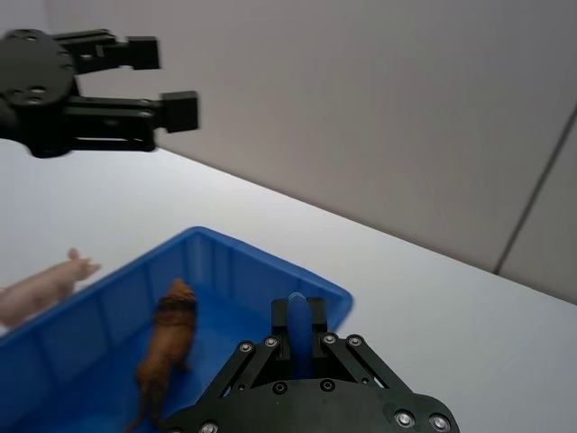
### the depth at the point at <434, 217>? Roughly is fine. Say it as you would aloud.
Forty-eight centimetres.

### Given the point at <191, 172> and the point at <422, 71>, return the one farther from the camera.
The point at <191, 172>.

### How far would I have to move to get from the point at <434, 217> to the point at <285, 265> in a straight line? Roughly is fine. Say it as you would aloud.
Twenty-six centimetres.

### Between the point at <412, 178> and the point at <490, 134>, which is further from where the shot was taken?
The point at <412, 178>.

### How far away from the viewer does the point at <179, 373> sit? Roughly is fine. Say it as you would aloud.
Thirty centimetres.

### Estimate the distance from the camera to the point at <285, 265>. Roughly is fine. Say it as you would aloud.
Thirty-two centimetres.

### I need the actual distance from the point at <412, 178> to the point at <191, 172>, not the on-screen one. Roughly is fine. Say it as you would aloud.
Thirty-seven centimetres.

